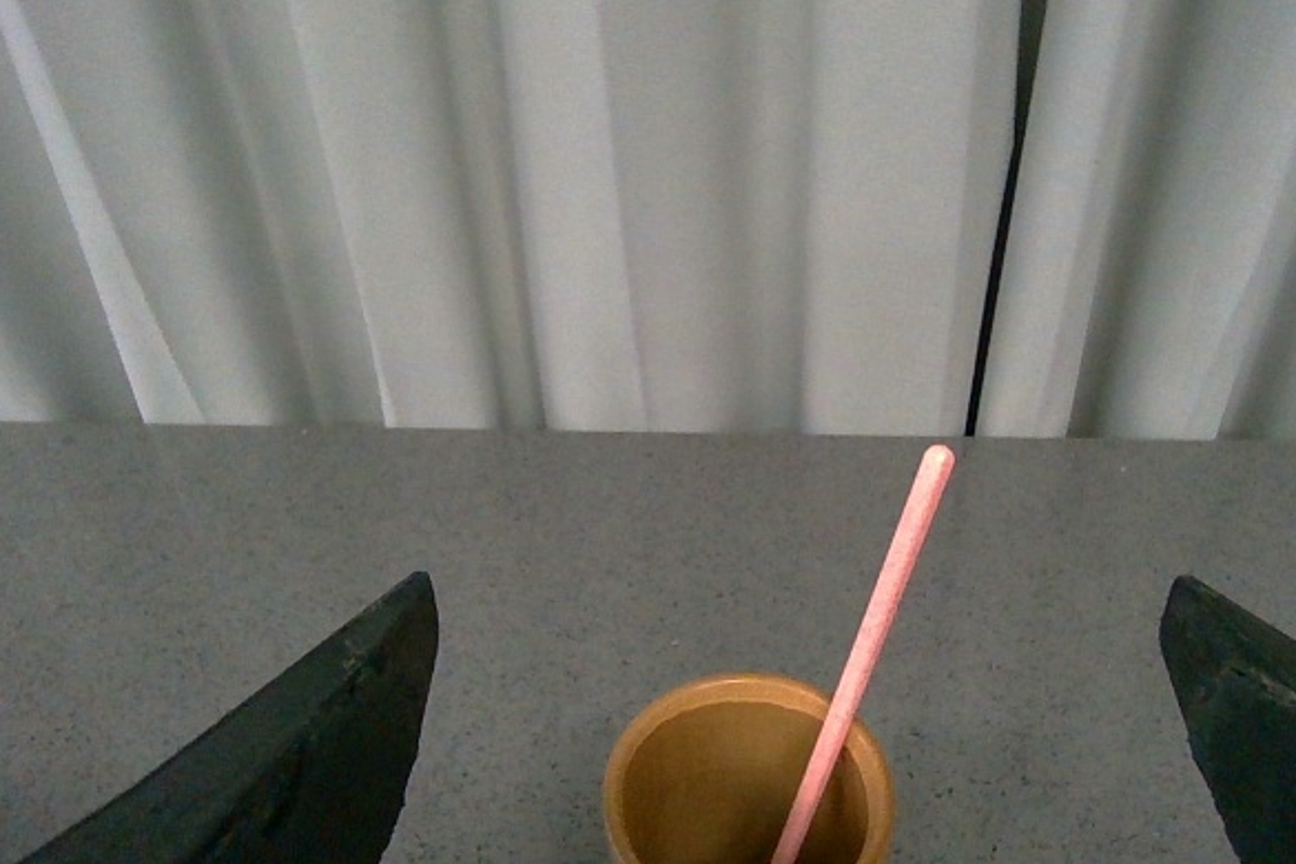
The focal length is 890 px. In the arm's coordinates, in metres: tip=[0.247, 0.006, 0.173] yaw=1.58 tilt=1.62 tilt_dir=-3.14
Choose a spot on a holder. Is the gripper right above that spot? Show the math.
Holder: pixel (749, 800)
Going straight down, the gripper lands: below the picture
Offset right in the picture ~ 0.000 m
Offset up in the picture ~ 0.127 m
Picture right, in the arm's axes = (cos(yaw), sin(yaw)) = (cos(1.58), sin(1.58)) = (-0.009, 1.000)
Picture up, in the arm's axes = (-sin(yaw), cos(yaw)) = (-1.000, -0.009)
Move = offset right * picture right + offset up * picture up = 0.000 * (-0.009, 1.000) + 0.127 * (-1.000, -0.009) = (-0.127, -0.001) m
Goal = tip + move = (0.247, 0.006) + (-0.127, -0.001) = (0.120, 0.005) m
Length of the move = sqrt((-0.127)**2 + (-0.001)**2) = 0.127 m
Lined up (within 0.02 m)? 0.127 >= 0.02, so no
